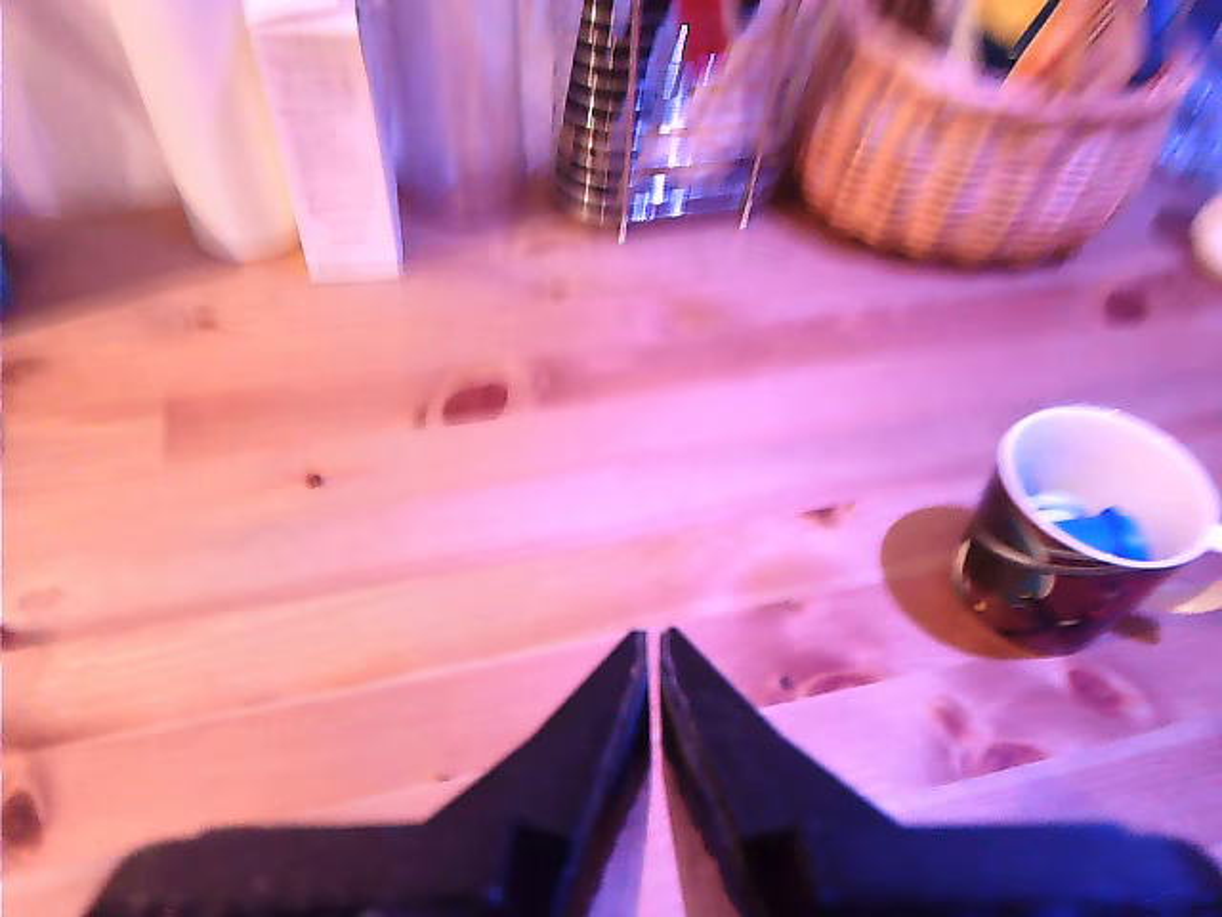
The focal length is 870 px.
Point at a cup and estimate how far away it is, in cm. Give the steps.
Location: (1024, 574)
Opposite edges: (1051, 630), (1133, 416)
Span in the image = sqrt((1133 - 1051)**2 + (630 - 416)**2) = 229 px
Real span ~ 9.7 cm
Distance = focal length * real span / span in the image = 870 * 9.7 / 229 = 36.9 cm
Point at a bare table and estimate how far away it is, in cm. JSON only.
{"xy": [382, 554], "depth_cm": 39.8}
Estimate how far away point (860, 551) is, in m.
0.41
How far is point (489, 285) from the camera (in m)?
0.53
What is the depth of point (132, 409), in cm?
44.8
